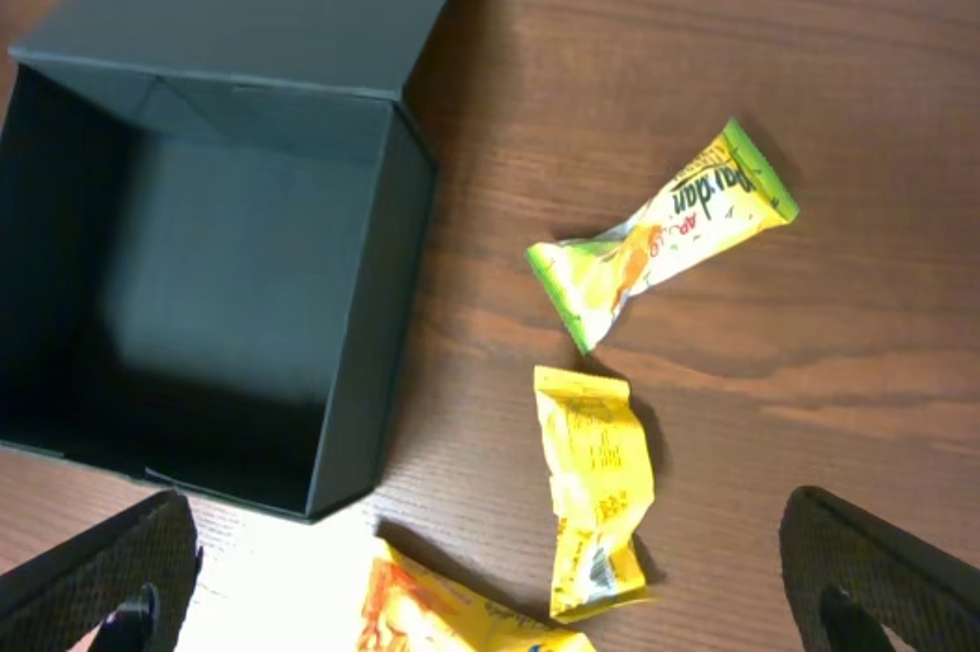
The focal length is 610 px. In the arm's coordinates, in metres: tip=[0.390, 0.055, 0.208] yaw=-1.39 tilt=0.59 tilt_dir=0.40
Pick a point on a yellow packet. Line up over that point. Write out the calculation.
Yellow packet: pixel (593, 436)
Where the gripper would land: (540, 448)
Gap right in the picture ≈ 0.024 m
Gap up in the picture ≈ 0.006 m
Picture right, in the arm's axes = (cos(yaw), sin(yaw)) = (cos(-1.39), sin(-1.39)) = (0.180, -0.984)
Picture up, in the arm's axes = (-sin(yaw), cos(yaw)) = (0.984, 0.180)
Move = gap right × picture right + gap up × picture up = 0.024 × (0.180, -0.984) + 0.006 × (0.984, 0.180) = (0.010, -0.023) m
Goal = tip + move = (0.390, 0.055) + (0.010, -0.023) = (0.400, 0.032) m
Distance to move = √(0.010² + (-0.023)²) = 0.025 m
Lined up already (within 0.02 m)? 0.025 ≥ 0.02, so no
